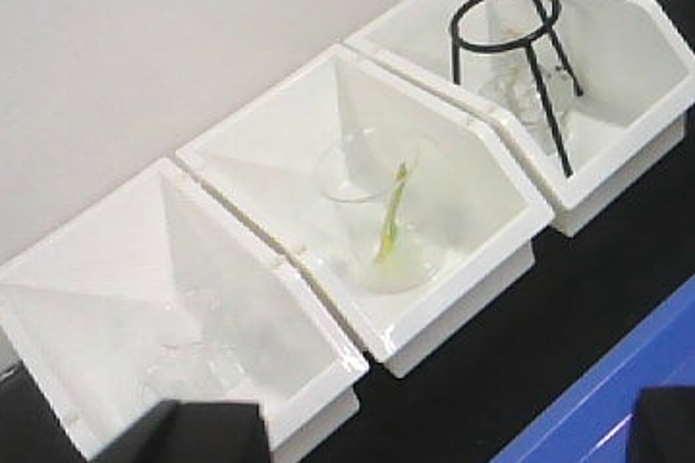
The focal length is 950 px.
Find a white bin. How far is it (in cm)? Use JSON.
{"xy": [153, 265], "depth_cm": 71.5}
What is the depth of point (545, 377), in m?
0.609
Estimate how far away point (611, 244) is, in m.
0.676
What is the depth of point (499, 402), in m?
0.605
